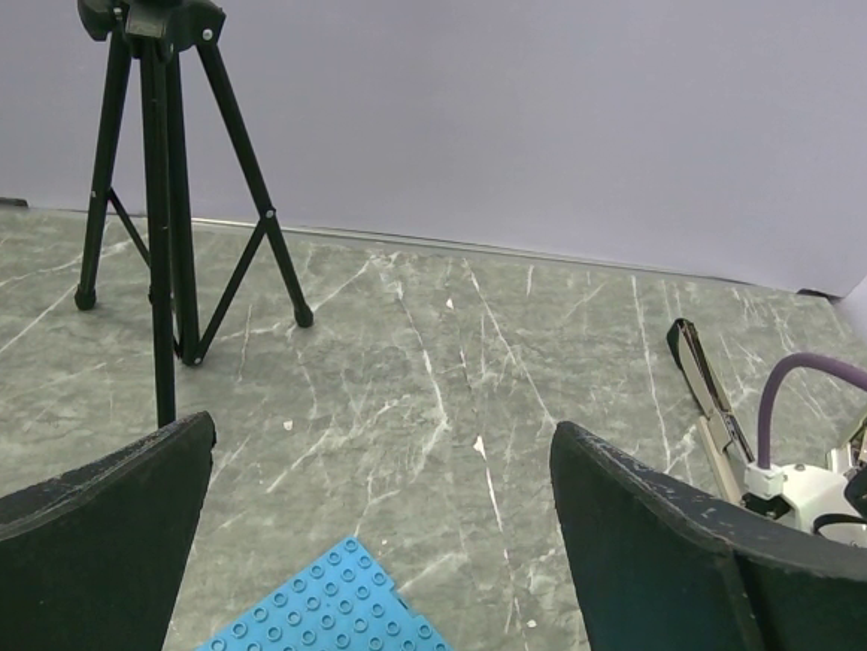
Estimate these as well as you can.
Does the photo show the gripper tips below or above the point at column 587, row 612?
above
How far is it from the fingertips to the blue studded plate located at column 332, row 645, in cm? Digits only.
29.6
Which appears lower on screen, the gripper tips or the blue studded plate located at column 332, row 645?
the blue studded plate located at column 332, row 645
